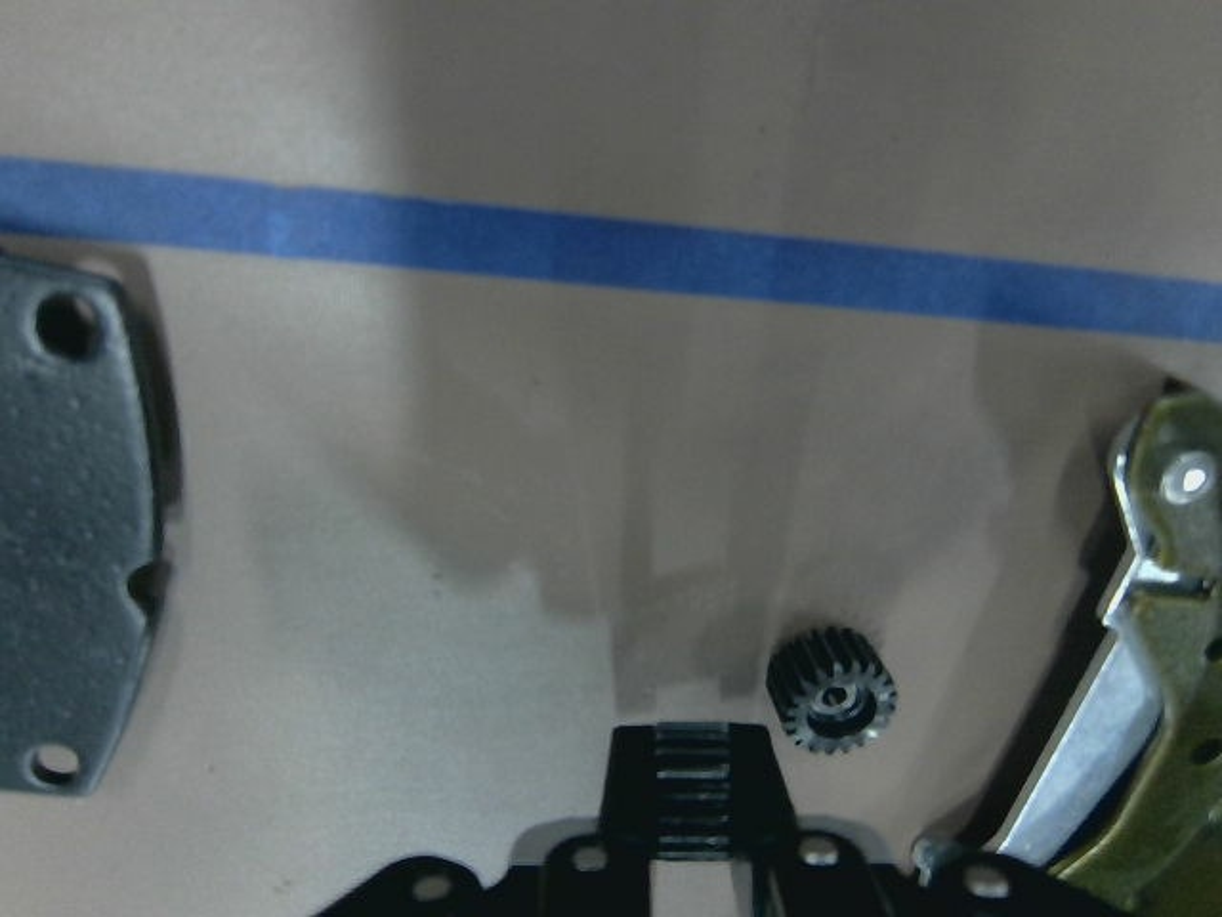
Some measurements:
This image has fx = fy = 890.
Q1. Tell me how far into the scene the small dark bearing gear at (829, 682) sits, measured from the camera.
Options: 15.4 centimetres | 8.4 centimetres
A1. 15.4 centimetres

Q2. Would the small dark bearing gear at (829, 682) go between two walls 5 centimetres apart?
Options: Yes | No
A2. Yes

